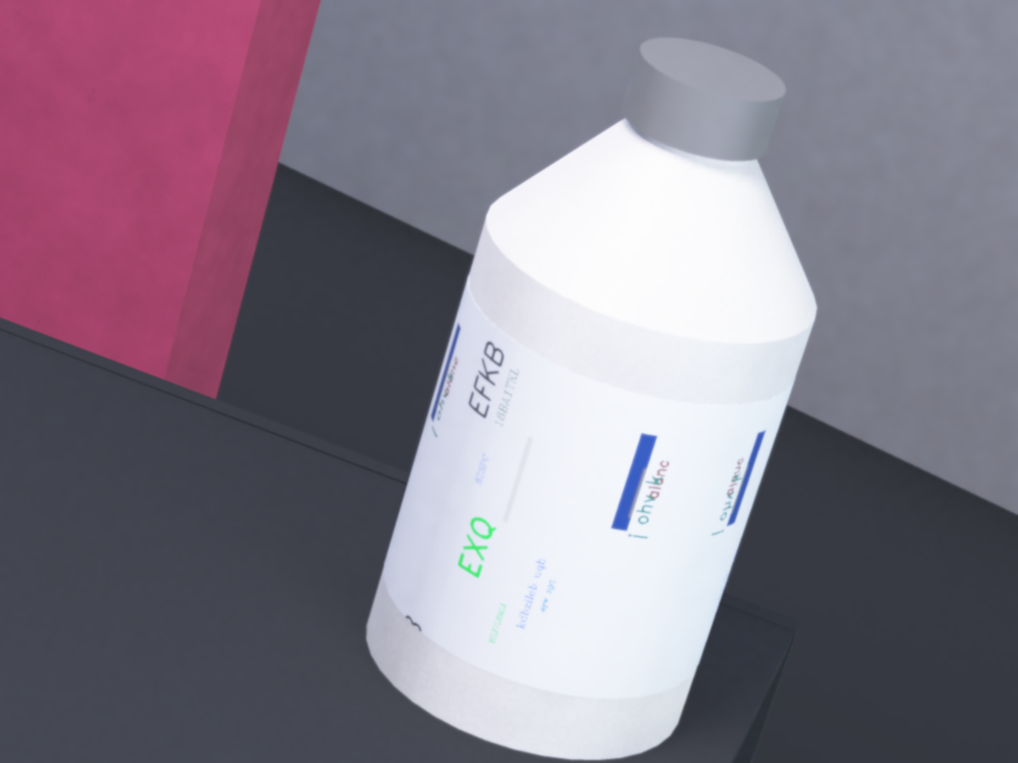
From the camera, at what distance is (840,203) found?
4084 millimetres

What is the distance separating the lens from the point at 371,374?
394.1 cm

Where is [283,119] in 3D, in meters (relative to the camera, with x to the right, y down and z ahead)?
(-0.135, -0.157, 2.106)

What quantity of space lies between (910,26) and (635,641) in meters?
3.338

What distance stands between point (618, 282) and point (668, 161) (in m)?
0.027

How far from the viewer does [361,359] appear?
3.971m

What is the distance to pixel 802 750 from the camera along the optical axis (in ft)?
11.244

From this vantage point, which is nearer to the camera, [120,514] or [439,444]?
[439,444]

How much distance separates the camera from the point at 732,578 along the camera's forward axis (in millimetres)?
3725

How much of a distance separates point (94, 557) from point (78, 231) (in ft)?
4.349

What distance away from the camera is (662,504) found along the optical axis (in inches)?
27.31

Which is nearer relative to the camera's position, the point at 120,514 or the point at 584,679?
the point at 584,679

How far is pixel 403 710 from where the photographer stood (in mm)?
717

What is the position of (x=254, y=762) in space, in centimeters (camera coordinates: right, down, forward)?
(-5.0, 7.4, 68.3)

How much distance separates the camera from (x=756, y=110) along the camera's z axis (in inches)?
26.80

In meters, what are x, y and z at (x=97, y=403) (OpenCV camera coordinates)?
(-0.094, 0.005, 0.805)

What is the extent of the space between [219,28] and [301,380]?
6.265 feet

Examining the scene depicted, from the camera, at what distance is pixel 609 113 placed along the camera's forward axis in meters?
4.198

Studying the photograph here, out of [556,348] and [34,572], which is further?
[34,572]

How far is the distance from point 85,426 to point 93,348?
1.288m

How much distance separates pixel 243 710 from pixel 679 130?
0.474 feet
